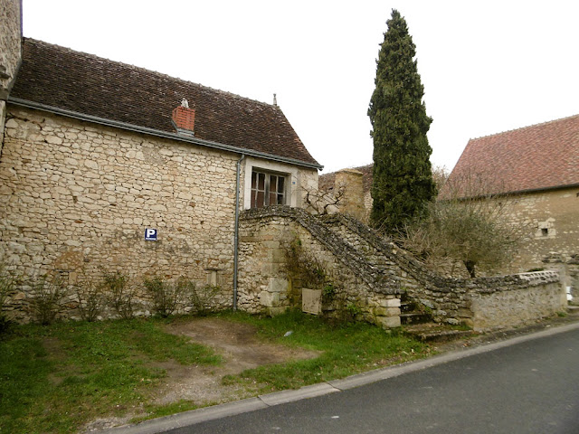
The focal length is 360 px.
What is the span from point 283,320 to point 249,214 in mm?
3254

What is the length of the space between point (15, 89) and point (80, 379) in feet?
21.9

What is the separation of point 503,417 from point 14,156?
9610 millimetres

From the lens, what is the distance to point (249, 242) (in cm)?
1017

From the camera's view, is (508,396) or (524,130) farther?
(524,130)

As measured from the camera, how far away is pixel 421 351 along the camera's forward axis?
6375 mm

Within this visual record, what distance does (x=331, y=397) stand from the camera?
4.61 meters

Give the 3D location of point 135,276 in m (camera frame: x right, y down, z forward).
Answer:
(-3.78, 1.45, 8.77)

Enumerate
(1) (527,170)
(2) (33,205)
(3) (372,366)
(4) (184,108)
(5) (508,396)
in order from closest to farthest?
1. (5) (508,396)
2. (3) (372,366)
3. (2) (33,205)
4. (4) (184,108)
5. (1) (527,170)

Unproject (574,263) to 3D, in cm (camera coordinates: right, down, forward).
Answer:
(997, 163, 1253)

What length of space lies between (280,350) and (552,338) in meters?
5.80

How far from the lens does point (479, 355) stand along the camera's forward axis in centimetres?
629

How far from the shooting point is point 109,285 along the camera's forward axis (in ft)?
27.6

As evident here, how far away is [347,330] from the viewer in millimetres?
7227

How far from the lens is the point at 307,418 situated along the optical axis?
400 cm

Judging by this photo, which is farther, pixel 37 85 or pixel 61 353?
pixel 37 85

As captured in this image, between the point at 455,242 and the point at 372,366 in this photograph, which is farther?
the point at 455,242

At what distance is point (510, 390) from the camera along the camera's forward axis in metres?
4.70

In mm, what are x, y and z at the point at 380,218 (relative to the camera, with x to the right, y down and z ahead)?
(3240, 48, 12750)

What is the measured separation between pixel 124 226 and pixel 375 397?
22.7ft

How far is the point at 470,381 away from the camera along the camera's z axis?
16.6 ft

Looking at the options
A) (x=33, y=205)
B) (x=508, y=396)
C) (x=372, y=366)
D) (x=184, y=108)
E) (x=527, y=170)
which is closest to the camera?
(x=508, y=396)

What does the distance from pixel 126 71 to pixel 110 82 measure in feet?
3.34
